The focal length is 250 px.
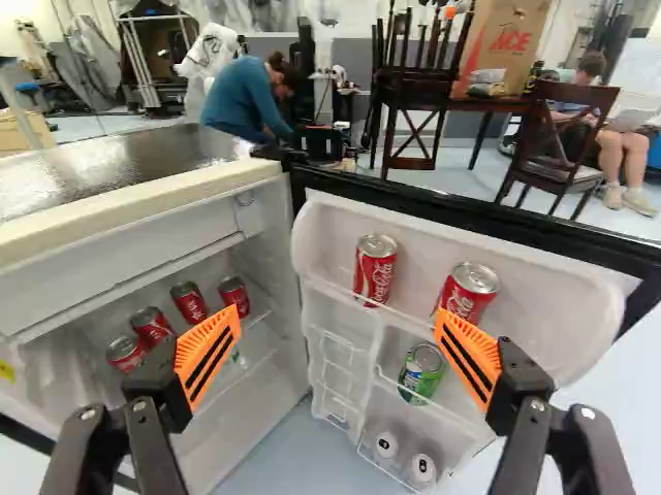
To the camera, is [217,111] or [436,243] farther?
[217,111]

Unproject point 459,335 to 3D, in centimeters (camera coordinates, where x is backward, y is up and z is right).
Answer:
(-14.9, -4.7, 7.2)

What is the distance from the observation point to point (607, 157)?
6.406 feet

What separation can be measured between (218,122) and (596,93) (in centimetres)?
204.7

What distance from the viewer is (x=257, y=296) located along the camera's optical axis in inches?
28.13

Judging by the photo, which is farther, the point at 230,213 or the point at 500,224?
the point at 230,213

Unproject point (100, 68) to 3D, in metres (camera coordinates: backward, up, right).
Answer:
(-5.141, 4.133, -5.236)

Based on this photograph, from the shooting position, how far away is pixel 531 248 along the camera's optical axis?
0.25m

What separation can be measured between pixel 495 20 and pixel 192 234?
97.43 inches

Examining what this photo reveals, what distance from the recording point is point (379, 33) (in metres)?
1.78

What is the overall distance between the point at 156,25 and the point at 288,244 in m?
5.31

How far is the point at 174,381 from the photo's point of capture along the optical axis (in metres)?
0.11

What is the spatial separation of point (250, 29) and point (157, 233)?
11.867 ft

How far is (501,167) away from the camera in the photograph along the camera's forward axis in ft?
9.13

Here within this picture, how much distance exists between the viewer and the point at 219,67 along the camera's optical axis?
1.90m

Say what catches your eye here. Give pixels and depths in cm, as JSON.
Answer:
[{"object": "green can", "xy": [421, 371], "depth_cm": 38.5}, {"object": "door", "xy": [563, 340], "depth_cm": 26.4}]

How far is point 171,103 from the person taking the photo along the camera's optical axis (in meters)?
4.46

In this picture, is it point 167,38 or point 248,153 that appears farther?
point 167,38
